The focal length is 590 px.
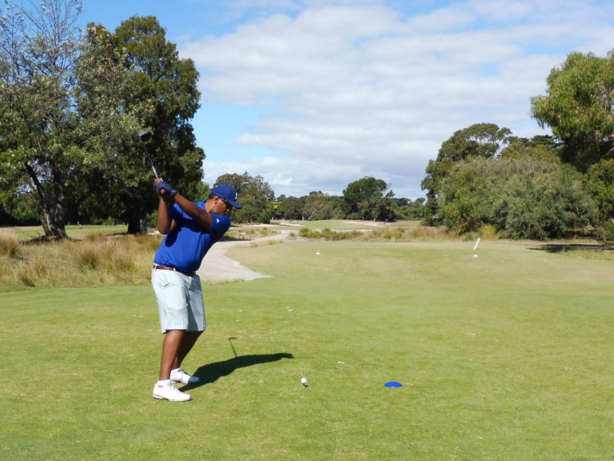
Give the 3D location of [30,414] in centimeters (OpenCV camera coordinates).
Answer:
(-219, 146, 463)

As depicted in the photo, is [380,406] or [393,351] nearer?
[380,406]

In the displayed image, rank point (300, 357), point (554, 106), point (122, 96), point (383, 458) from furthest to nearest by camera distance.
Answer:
point (122, 96) > point (554, 106) > point (300, 357) > point (383, 458)

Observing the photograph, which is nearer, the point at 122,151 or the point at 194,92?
the point at 122,151

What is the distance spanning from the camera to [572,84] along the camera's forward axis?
27.2 meters

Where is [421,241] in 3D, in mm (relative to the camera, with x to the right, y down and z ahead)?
(8292, 784, 43072)

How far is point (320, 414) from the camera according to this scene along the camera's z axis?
490 cm

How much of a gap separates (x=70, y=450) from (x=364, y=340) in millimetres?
4938

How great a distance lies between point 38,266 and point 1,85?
47.2 ft

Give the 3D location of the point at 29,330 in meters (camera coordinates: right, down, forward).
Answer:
(-3.91, 1.41, 8.24)

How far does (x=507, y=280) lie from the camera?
799 inches

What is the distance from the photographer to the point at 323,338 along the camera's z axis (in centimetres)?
829

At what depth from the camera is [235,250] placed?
3291cm

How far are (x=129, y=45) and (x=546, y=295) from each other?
116ft

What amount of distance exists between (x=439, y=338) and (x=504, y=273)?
1465 cm

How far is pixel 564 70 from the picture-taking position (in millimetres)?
28972

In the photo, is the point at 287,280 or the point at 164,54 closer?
the point at 287,280

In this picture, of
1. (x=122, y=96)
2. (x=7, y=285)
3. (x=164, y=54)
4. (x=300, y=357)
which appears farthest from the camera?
(x=164, y=54)

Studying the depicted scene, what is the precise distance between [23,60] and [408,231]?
3287 centimetres

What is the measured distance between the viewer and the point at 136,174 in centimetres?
3177

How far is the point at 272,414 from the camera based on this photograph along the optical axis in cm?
484

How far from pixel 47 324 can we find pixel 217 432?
5.42 metres

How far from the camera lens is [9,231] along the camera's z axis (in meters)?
22.1
